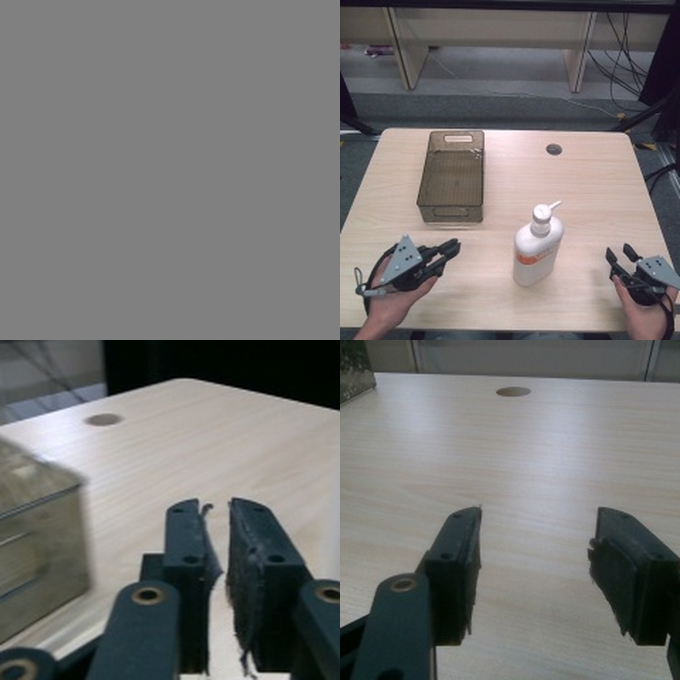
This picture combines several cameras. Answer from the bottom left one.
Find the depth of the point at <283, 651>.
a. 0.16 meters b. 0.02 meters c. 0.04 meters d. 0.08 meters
d.
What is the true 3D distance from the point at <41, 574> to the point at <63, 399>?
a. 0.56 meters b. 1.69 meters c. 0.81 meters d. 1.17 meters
b.
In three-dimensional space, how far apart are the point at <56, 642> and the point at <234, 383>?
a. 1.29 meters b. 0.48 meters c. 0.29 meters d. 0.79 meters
a.
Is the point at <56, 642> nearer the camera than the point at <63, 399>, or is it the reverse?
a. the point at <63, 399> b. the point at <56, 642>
b.
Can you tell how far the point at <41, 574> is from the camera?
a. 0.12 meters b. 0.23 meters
b.
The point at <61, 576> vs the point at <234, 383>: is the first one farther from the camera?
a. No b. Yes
a.
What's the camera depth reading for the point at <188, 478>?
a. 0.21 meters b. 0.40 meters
b.
